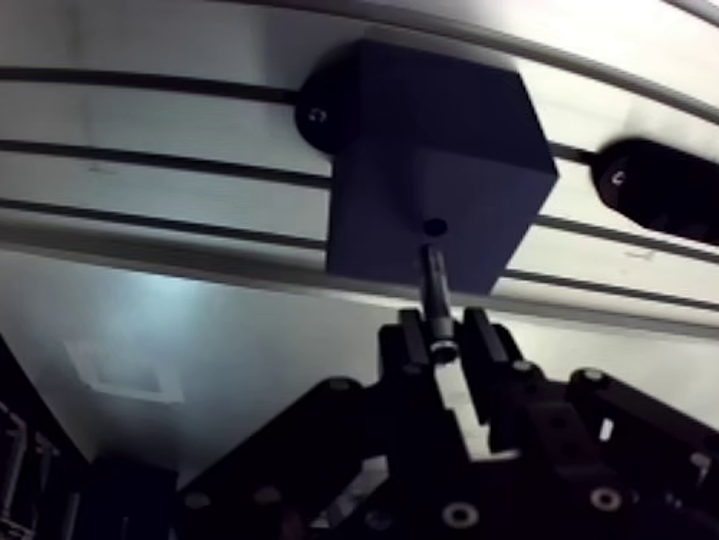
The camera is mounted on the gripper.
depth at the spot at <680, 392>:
18 inches
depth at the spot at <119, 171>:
11 inches
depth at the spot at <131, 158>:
11 inches
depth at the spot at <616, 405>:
5 inches
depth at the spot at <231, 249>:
13 inches
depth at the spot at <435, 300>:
7 inches
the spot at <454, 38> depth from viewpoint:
9 inches
